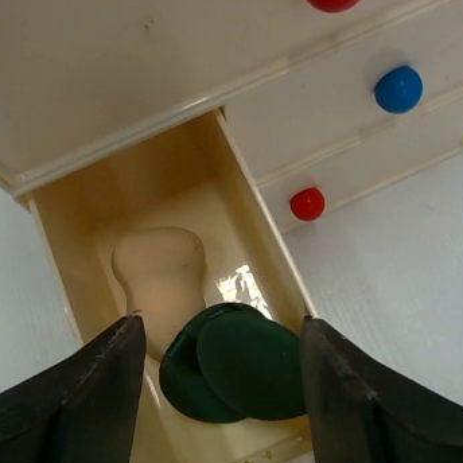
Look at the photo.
(1) Swiping the blue knob at <399, 89> toward the gripper: right or left, from the camera's view?
Solution: left
(2) Poking the blue knob at <399, 89> so it drifts away from the smaller red knob at <306, 203>: right or left side, as the camera sees it?
Solution: left
